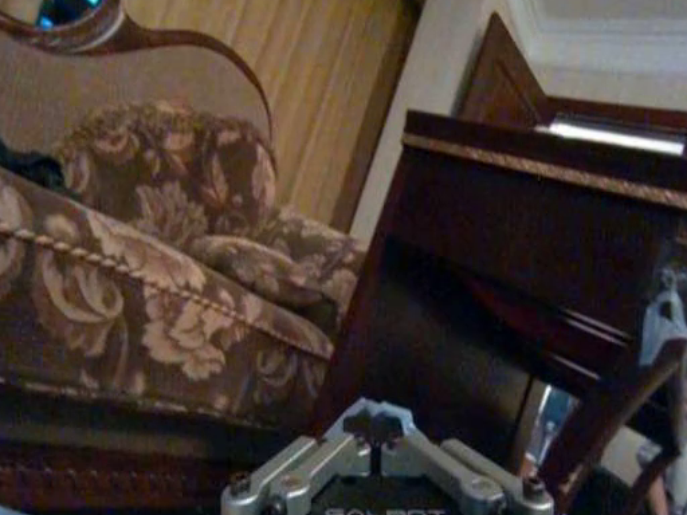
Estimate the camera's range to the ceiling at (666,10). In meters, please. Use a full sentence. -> From where the picture was taken, the ceiling at (666,10) is about 2.70 m away.
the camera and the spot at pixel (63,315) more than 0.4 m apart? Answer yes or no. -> yes
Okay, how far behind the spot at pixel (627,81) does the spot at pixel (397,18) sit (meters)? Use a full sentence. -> Measured from the camera, the spot at pixel (397,18) sits behind the spot at pixel (627,81) by 0.57 m.
